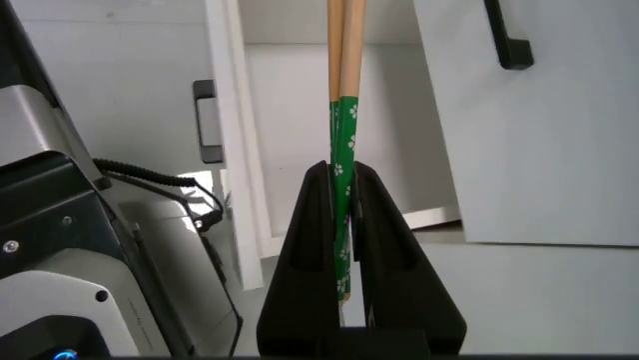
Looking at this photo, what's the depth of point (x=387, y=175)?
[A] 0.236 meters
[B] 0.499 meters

B

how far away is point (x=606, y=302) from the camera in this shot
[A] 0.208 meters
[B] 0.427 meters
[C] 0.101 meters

A

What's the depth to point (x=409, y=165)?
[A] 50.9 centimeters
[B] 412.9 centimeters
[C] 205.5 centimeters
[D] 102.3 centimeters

A

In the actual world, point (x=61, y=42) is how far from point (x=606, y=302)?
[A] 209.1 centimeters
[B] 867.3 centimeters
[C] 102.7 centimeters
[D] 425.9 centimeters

C

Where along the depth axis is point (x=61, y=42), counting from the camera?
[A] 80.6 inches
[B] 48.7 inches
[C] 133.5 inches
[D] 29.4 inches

D

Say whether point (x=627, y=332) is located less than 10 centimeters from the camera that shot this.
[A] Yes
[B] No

B

